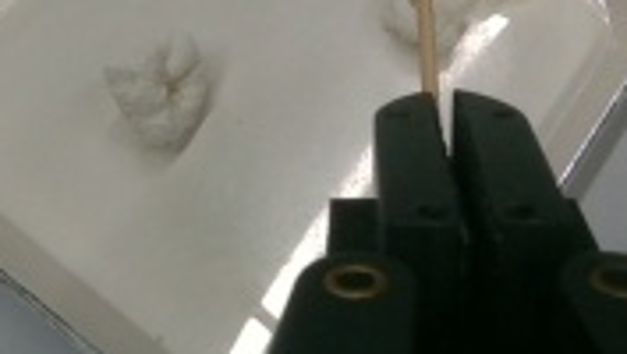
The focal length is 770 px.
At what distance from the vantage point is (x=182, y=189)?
17.7cm

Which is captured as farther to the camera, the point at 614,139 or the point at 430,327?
the point at 614,139

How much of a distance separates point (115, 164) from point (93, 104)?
1.7 centimetres

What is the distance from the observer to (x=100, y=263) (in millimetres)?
172

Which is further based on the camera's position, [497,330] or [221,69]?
[221,69]

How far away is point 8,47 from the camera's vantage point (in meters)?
0.193

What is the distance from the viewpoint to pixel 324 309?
2.72 inches

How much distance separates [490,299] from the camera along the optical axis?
78 mm

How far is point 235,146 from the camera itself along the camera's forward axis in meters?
0.180

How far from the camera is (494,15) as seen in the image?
0.188 meters

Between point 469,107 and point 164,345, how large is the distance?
92 millimetres

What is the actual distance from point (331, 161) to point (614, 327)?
11.5cm

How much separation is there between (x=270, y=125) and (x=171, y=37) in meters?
0.030

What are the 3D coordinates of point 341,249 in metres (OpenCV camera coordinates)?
(0.003, 0.008, 0.085)

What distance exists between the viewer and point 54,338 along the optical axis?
168 millimetres

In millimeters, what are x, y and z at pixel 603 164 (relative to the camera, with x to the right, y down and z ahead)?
(67, -3, 174)

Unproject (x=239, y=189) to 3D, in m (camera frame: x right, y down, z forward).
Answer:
(-0.016, 0.003, 0.176)

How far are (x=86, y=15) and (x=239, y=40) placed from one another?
0.130 ft

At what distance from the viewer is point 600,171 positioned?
173mm

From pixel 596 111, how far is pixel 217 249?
0.291 feet
